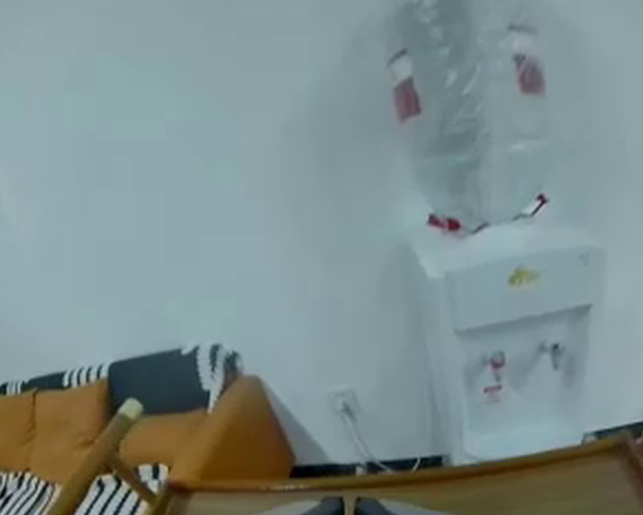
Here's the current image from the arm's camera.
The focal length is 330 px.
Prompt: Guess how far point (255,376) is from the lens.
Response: ~97.3 centimeters

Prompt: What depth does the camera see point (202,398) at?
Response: ~91.0 centimeters

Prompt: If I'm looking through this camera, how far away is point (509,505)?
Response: ~25.5 centimeters

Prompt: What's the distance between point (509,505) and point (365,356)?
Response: ~64.1 centimeters

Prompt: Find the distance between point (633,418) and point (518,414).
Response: ~70.5 centimeters

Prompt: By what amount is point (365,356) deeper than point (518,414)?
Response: ~34.2 centimeters

